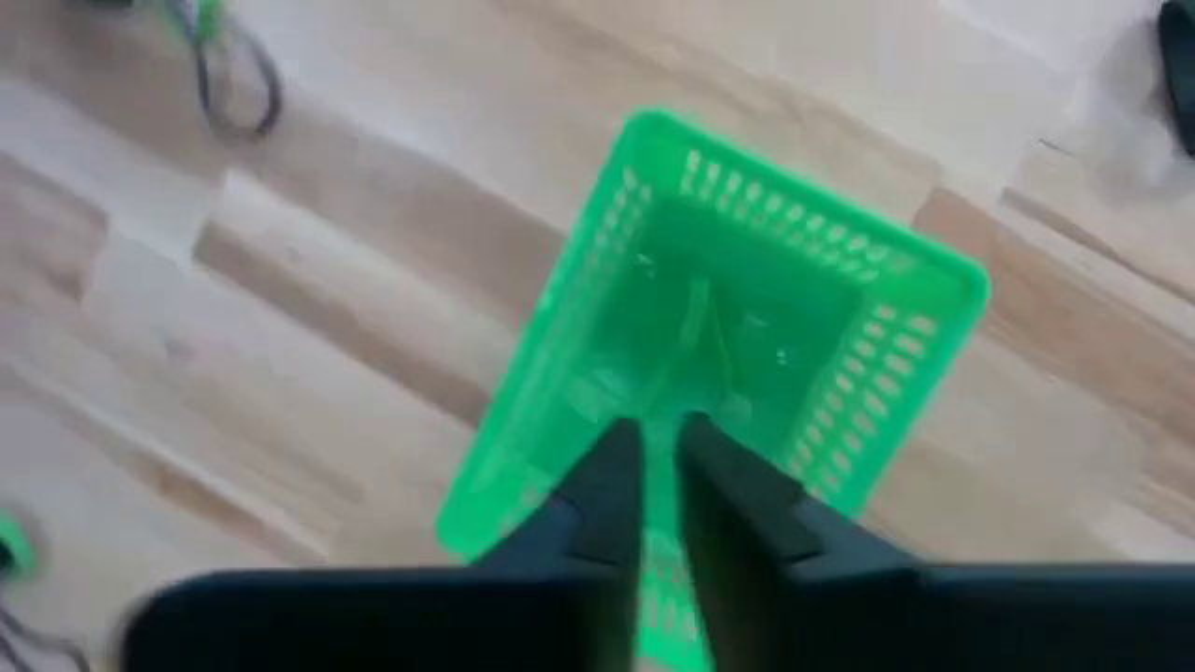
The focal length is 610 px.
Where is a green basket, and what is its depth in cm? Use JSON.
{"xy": [747, 318], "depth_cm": 22.8}
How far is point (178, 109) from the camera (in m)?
0.247
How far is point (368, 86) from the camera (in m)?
0.237
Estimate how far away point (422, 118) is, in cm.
23.6
